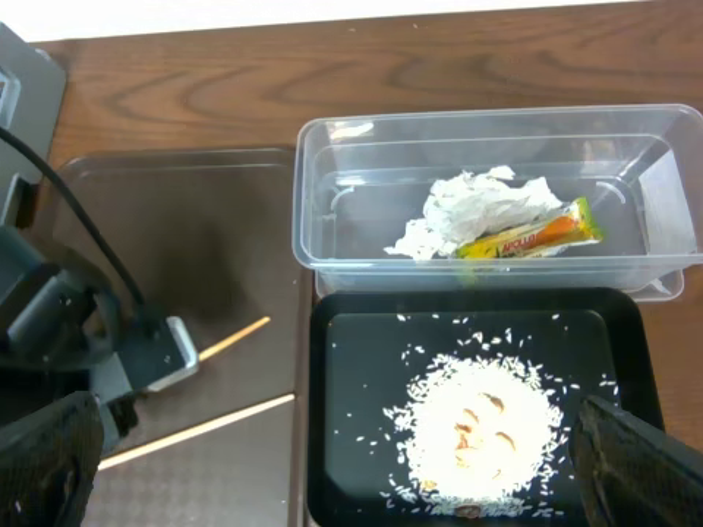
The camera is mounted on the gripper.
measured fingertip distance to the white tissue at (475,207) (inches): 14.9
the black tray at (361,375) lateral side relative to the gripper: right
range to the black tray (inches): 16.6
